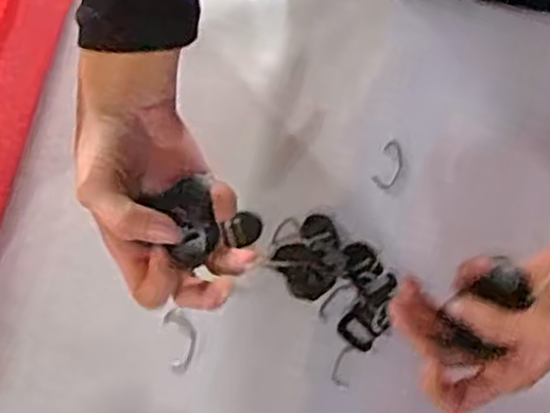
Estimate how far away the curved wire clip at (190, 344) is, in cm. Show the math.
Endpoints: (172, 308), (184, 372)
Actual span ≈ 4.3 cm
Span in pixels = √((184 - 172)² + (372 - 308)²) = 65 px
Focal length ≈ 730 px
Distance from the camera = focal length × actual span / span in pixels = 730 × 4.3 / 65 = 48.3 cm
